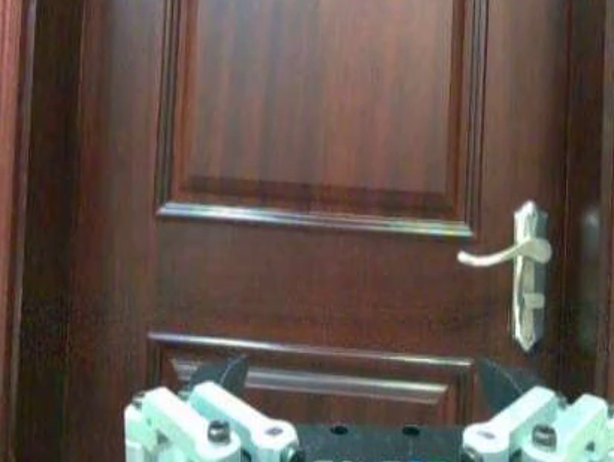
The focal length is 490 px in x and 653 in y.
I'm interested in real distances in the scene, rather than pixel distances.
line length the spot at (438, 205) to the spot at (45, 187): 51.8cm
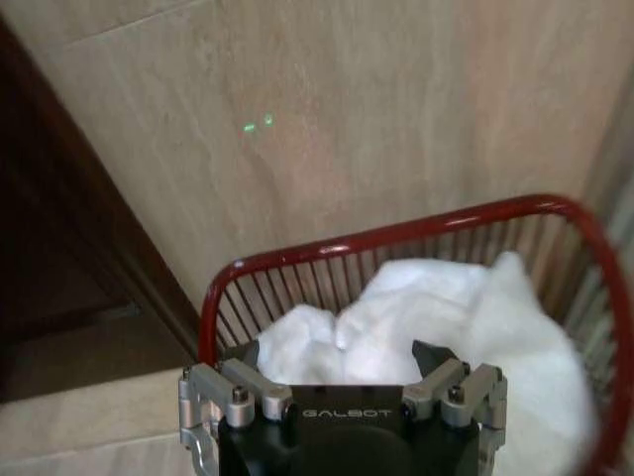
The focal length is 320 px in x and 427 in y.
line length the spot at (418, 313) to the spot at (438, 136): 13.9cm
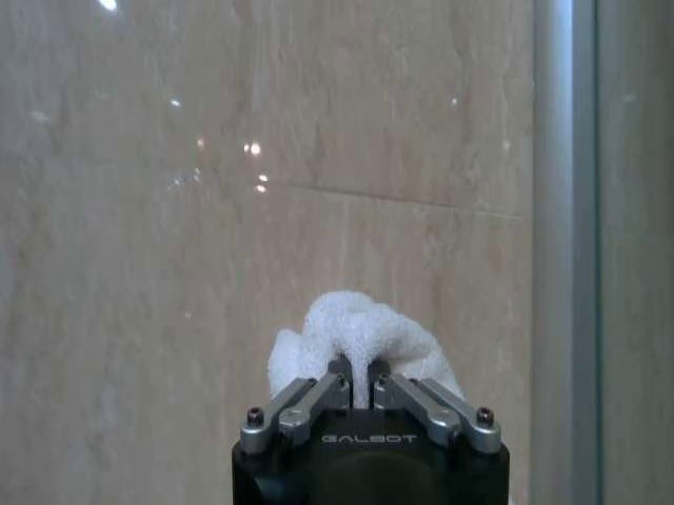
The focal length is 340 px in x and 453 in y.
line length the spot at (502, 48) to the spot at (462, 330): 20.9cm
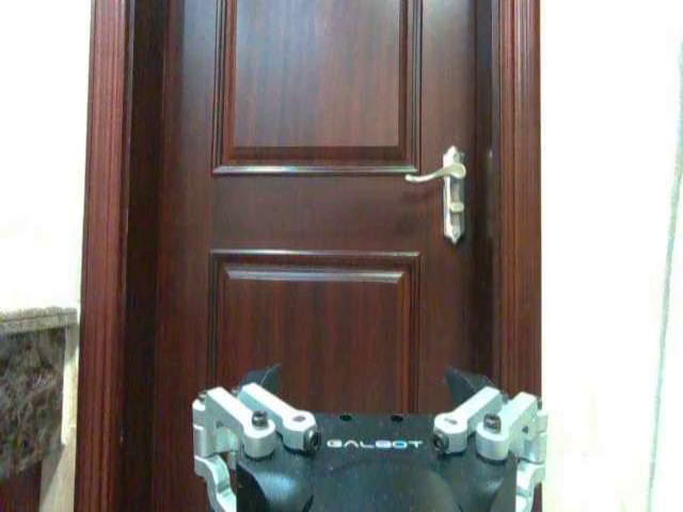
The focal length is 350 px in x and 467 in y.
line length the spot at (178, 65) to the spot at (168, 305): 40.2cm
